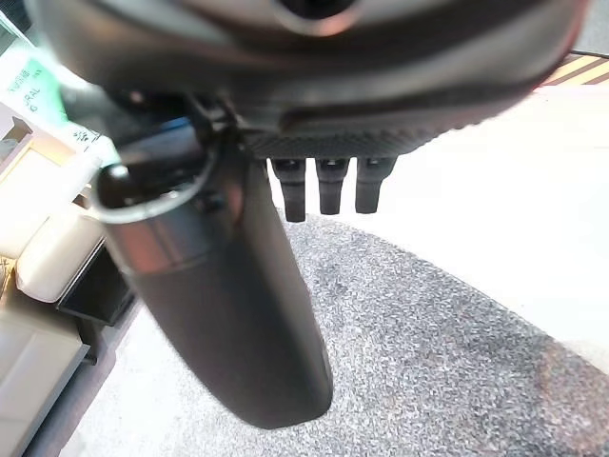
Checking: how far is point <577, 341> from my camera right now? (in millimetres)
Around 270mm.

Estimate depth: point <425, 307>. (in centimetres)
About 37.1cm.

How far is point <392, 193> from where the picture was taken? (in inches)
About 20.2in from the camera.

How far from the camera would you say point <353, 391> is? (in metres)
Point <353, 391> sits about 0.373m away.

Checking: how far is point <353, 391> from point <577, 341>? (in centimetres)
About 24.6cm, straight-line.

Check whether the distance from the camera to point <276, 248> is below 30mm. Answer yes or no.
No.

